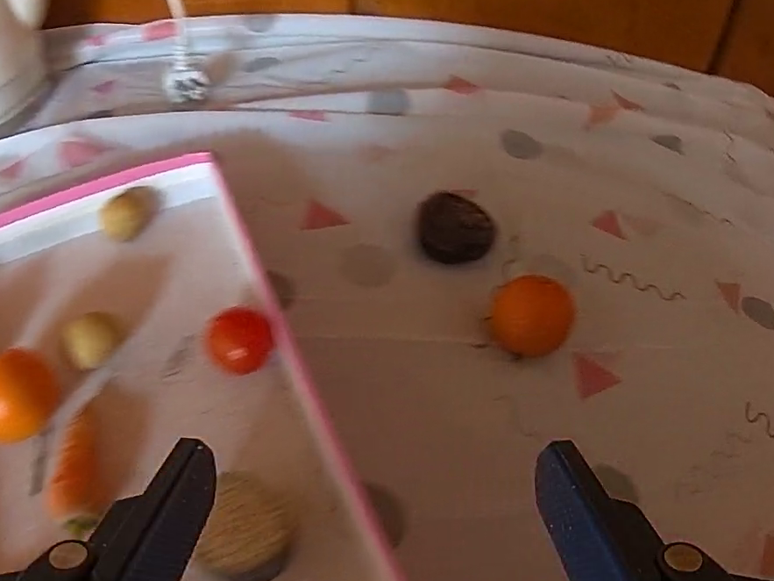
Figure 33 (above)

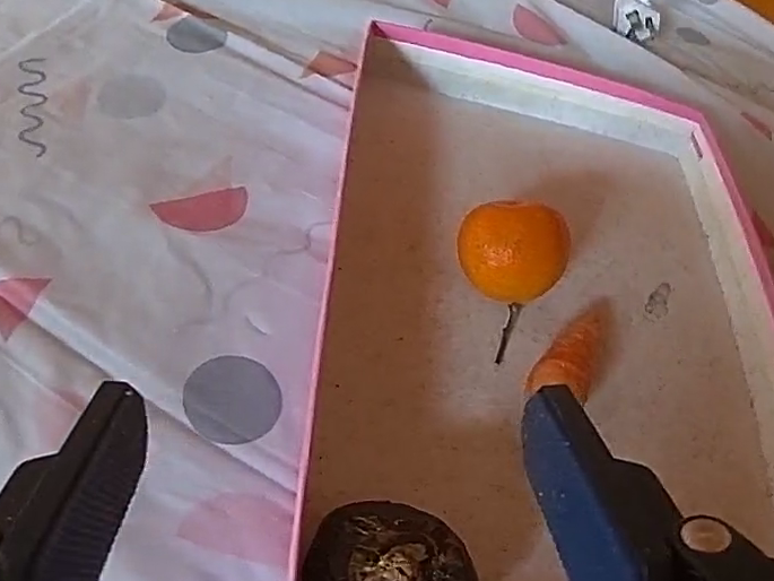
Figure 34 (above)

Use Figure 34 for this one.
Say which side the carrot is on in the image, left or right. Right.
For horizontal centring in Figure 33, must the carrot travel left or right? Right.
